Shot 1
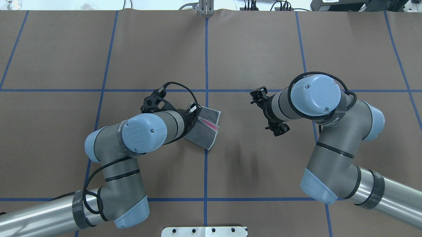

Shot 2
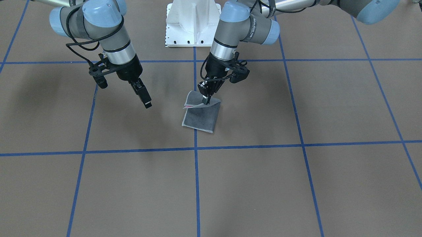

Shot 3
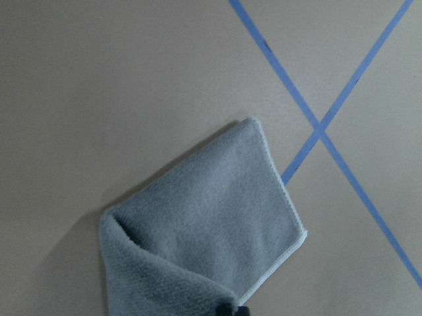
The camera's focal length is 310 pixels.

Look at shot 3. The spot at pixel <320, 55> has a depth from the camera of 12.7 inches.
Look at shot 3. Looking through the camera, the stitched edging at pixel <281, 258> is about 10.8 inches away.
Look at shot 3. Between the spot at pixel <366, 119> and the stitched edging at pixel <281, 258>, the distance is 7.8 inches.
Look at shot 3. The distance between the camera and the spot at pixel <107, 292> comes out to 7.7 inches.
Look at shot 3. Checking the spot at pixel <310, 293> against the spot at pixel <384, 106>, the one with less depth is the spot at pixel <310, 293>.
